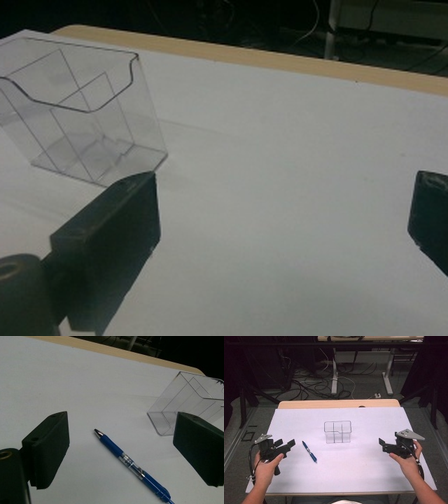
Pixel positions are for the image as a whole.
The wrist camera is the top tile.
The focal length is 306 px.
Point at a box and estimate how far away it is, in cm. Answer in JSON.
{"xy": [71, 111], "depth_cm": 20.3}
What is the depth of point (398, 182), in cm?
25.8
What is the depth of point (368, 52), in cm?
175.7
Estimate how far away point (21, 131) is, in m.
0.248
